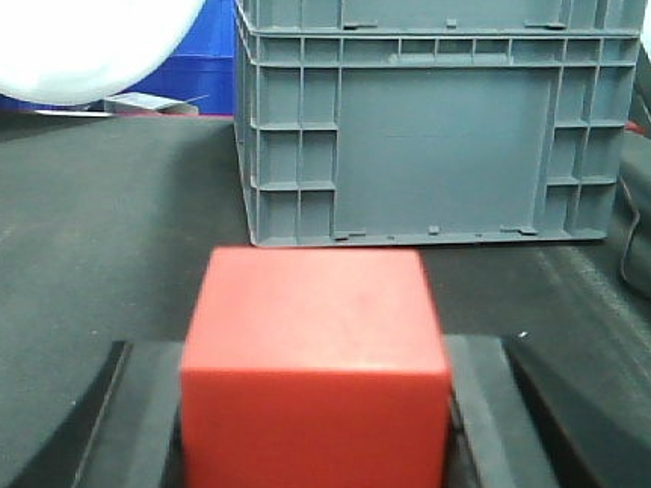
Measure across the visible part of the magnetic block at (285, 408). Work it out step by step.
Physical size ~ 3.1 cm
Edge pixels: (181, 407), (448, 410)
Size in the image = sqrt((448 - 181)**2 + (410 - 407)**2) = 267 px
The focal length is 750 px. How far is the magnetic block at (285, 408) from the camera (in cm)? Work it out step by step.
Distance = focal length * physical size / size in the image = 750 * 3.1 / 267 = 8.7 cm
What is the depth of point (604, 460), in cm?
8.3
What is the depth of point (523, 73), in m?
0.76
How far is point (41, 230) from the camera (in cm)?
82.9
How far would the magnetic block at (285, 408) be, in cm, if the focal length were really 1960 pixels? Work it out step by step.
Distance = focal length * physical size / size in the image = 1960 * 3.1 / 267 = 22.8 cm
